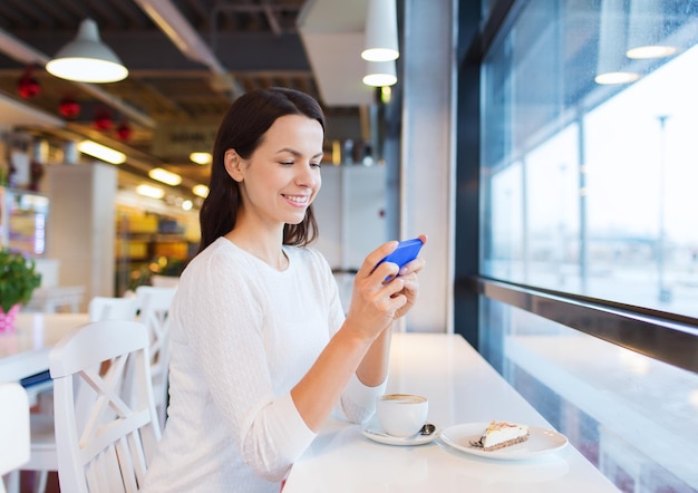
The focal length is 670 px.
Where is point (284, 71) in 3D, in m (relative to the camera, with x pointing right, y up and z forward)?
(-0.64, 1.75, 6.69)

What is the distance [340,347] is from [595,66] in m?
1.01

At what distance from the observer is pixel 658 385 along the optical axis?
4.04 ft

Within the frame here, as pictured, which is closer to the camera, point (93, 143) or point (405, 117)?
point (405, 117)

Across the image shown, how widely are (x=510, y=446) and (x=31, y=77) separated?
241 inches

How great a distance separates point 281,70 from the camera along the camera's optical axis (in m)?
6.66

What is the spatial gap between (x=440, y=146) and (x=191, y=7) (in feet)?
13.2

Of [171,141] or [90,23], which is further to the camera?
[171,141]

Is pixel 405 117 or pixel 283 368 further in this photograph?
pixel 405 117

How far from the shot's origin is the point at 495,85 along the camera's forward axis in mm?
3158

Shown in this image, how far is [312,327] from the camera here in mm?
1401

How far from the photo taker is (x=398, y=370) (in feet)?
6.76

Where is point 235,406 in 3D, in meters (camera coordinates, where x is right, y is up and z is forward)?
(-0.19, -0.27, 1.13)

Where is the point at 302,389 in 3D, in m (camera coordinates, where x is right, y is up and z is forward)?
(-0.08, -0.24, 1.12)

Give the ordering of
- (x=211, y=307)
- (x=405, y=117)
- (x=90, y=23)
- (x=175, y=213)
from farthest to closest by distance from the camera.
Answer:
(x=175, y=213) > (x=90, y=23) > (x=405, y=117) > (x=211, y=307)

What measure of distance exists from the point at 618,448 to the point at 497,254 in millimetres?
1736

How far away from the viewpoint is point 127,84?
28.1 ft

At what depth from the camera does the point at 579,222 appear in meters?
1.76

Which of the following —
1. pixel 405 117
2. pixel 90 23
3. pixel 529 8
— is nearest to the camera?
pixel 529 8

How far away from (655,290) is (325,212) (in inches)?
268

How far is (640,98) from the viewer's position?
1.32 metres

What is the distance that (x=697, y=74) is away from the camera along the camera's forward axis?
1061 mm

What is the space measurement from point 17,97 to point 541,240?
8256 mm
